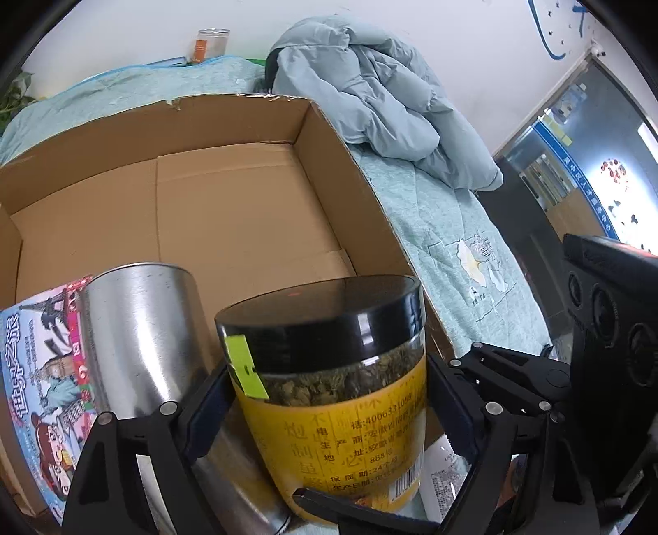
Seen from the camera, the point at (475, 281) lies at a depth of fourteen inches.
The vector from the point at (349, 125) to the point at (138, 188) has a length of twelve inches.
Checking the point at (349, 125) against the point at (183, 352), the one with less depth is the point at (183, 352).
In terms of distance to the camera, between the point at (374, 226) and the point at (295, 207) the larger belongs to the point at (295, 207).
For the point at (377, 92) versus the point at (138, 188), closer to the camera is the point at (138, 188).
